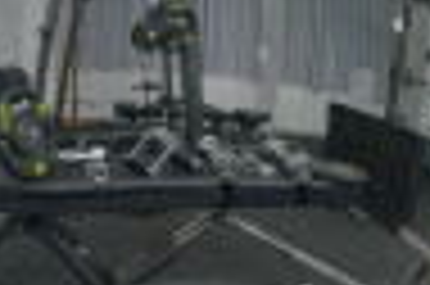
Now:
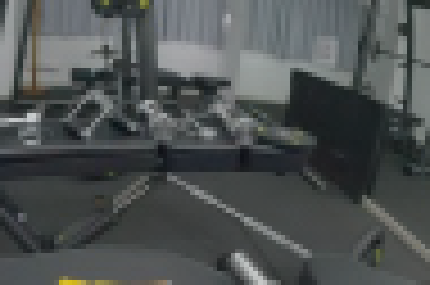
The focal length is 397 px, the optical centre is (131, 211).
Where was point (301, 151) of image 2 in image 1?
[354, 186]
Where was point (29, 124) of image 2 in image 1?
[95, 160]
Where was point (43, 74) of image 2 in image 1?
[83, 107]
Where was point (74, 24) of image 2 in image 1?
[114, 58]
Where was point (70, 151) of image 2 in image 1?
[136, 187]
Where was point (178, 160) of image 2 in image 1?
[240, 196]
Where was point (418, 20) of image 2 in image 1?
out of view
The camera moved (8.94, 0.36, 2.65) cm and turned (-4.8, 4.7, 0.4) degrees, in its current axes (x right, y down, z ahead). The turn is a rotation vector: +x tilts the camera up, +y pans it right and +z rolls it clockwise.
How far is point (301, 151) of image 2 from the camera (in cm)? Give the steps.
In image 1: (354, 186)
Lens distortion: too large to triangulate
Depth ≈ 110.9 cm
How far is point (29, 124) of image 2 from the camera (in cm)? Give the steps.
In image 1: (95, 160)
Lens distortion: too large to triangulate
Depth ≈ 107.5 cm
